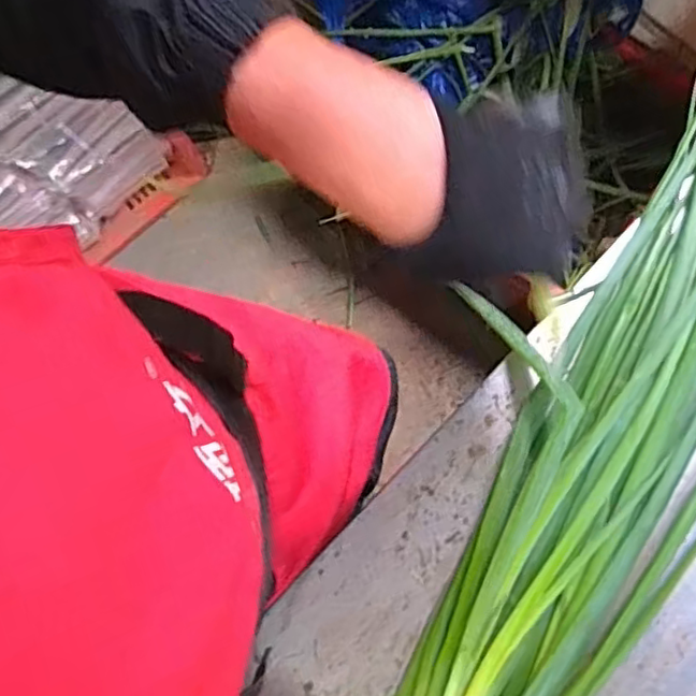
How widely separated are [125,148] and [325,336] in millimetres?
812

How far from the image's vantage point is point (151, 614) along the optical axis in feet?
0.75

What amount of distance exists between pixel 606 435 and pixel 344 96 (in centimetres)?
30.3

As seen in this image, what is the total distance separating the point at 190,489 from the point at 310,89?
0.540 ft

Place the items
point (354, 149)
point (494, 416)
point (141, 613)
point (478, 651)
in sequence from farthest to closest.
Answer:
point (494, 416)
point (478, 651)
point (354, 149)
point (141, 613)

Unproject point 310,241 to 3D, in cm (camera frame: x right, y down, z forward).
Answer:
(-6.6, -21.6, 142.6)

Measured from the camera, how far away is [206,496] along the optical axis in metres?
0.29

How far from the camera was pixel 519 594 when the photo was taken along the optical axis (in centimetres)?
45.0

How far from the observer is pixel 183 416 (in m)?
0.32

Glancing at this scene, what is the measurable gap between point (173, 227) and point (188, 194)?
0.07 m

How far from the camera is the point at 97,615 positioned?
21.0 cm

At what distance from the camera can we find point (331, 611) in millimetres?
517

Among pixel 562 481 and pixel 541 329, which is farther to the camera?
pixel 541 329

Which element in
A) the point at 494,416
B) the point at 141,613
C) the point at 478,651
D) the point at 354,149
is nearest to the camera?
the point at 141,613

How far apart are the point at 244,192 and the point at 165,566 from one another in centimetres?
126.5

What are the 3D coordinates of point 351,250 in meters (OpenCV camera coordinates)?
(0.016, -0.195, 1.404)

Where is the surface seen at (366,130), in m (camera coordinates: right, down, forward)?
(0.009, -0.089, 0.285)

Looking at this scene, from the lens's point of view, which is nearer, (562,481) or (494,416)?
(562,481)

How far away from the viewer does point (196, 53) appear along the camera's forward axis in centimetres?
27.2

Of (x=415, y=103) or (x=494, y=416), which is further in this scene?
(x=494, y=416)

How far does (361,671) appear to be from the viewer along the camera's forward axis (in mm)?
504

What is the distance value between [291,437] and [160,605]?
1.340ft

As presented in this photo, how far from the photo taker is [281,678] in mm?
513
